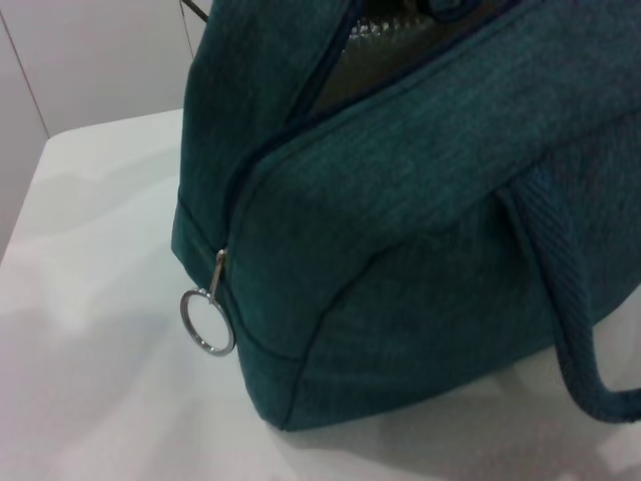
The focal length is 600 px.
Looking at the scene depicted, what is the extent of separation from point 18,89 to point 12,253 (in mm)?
1063

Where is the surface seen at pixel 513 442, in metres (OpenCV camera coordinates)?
(0.085, 0.091, 0.279)

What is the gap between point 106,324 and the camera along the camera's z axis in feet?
1.270

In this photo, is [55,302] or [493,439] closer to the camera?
[493,439]

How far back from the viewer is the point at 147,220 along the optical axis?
500mm

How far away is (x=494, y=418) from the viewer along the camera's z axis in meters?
0.291

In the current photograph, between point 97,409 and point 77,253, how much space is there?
179 mm

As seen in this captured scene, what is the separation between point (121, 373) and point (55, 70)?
121.8 cm

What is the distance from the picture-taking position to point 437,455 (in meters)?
0.276

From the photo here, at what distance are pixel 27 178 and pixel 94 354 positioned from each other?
1282mm

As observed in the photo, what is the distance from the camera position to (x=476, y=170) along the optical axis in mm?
179

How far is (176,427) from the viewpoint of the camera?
30.5 cm

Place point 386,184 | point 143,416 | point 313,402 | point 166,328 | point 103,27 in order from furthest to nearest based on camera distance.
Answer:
point 103,27 → point 166,328 → point 143,416 → point 313,402 → point 386,184

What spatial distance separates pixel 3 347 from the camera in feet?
1.228

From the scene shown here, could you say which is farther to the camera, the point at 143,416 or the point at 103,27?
the point at 103,27

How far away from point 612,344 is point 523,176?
0.197 metres

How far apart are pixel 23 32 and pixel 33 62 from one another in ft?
0.213

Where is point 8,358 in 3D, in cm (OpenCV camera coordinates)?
(-18.9, 6.9, 36.3)

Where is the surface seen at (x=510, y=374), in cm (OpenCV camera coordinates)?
(9.4, 6.8, 31.4)

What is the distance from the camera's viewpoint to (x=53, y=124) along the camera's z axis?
1.423m

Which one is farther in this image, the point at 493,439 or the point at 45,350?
the point at 45,350

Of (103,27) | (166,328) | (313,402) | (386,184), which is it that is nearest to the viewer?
(386,184)

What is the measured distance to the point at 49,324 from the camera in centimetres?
39.2
